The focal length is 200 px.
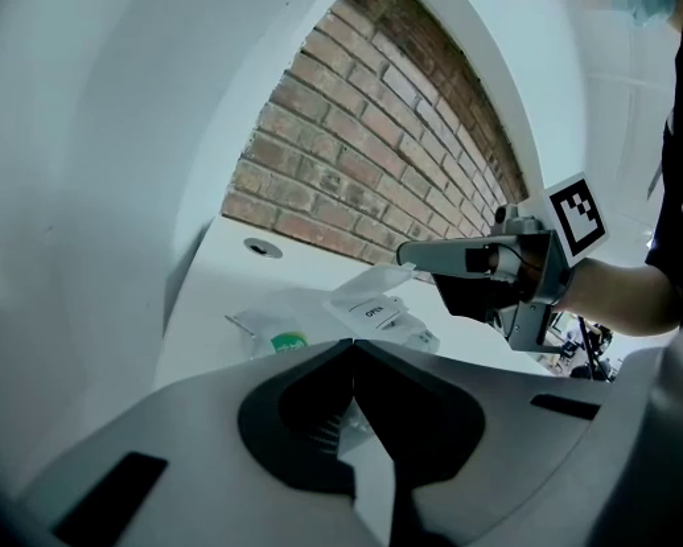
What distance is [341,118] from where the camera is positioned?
0.34 meters

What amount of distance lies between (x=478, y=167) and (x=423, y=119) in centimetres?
34.2

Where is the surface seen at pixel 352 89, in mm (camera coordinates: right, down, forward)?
(18, -378, 310)

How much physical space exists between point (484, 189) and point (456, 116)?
34.6cm

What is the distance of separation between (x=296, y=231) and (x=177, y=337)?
1.122 ft

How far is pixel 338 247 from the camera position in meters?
0.50

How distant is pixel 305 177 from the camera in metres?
0.38

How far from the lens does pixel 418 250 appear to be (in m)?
0.17

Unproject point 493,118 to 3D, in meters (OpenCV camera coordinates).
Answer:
(0.563, -0.559, 0.487)

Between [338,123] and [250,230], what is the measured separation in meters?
0.28

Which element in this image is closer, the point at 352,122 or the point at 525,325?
the point at 525,325

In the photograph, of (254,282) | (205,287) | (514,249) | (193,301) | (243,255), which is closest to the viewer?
(514,249)

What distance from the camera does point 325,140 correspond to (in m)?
0.35

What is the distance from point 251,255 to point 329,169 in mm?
245

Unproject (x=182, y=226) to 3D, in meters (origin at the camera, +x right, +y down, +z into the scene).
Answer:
(-0.177, -0.047, 0.186)

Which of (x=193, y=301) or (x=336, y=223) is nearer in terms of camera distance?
(x=193, y=301)

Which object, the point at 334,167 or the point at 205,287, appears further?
the point at 334,167

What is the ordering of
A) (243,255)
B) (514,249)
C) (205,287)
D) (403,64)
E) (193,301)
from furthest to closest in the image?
(403,64), (243,255), (205,287), (193,301), (514,249)

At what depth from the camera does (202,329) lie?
140 millimetres

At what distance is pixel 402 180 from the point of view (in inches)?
18.69

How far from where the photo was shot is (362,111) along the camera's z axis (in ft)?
1.13

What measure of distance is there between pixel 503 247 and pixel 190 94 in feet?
0.99

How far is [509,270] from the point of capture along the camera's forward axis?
0.448 ft
